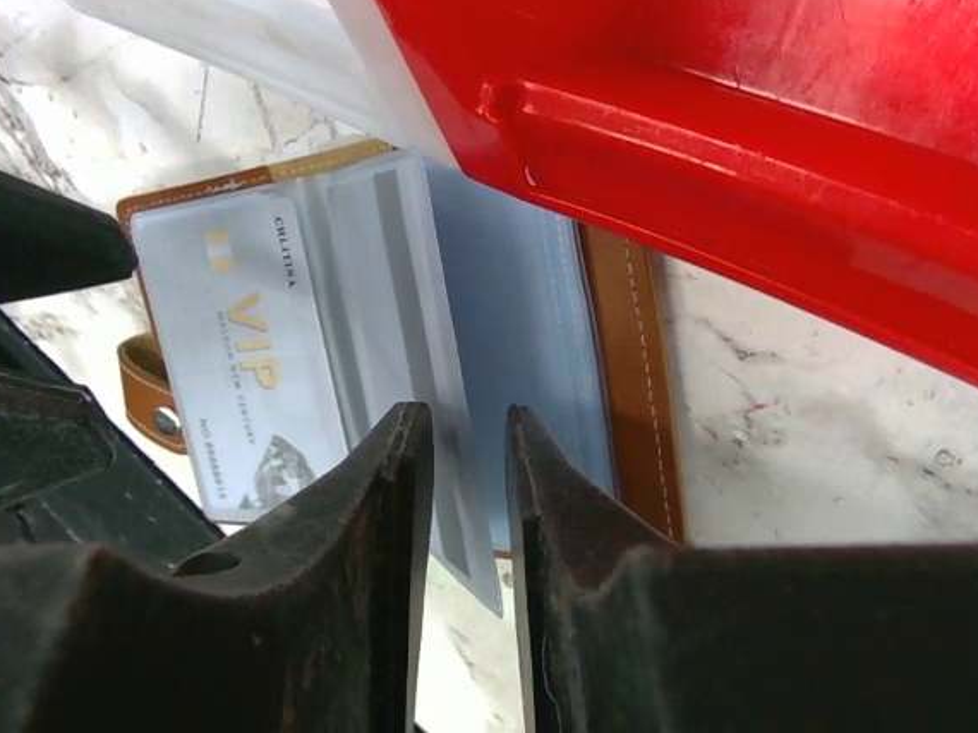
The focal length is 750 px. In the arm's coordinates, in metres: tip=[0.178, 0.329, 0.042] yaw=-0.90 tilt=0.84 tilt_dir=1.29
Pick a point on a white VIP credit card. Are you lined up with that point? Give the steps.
White VIP credit card: pixel (218, 244)
Going straight down, the gripper lands at: (517, 394)
Gap right in the image ≈ -0.085 m
Gap up in the image ≈ 0.029 m
Image right, in the arm's axes = (cos(yaw), sin(yaw)) = (cos(-0.90), sin(-0.90)) = (0.622, -0.783)
Image up, in the arm's axes = (-sin(yaw), cos(yaw)) = (0.783, 0.622)
Move = gap right * image right + gap up * image up = -0.085 * (0.622, -0.783) + 0.029 * (0.783, 0.622) = (-0.030, 0.085) m
Goal = tip + move = (0.178, 0.329) + (-0.030, 0.085) = (0.148, 0.414) m
Distance to move = sqrt((-0.030)^2 + 0.085^2) = 0.090 m
Lined up (within 0.02 m)? 0.090 >= 0.02, so no
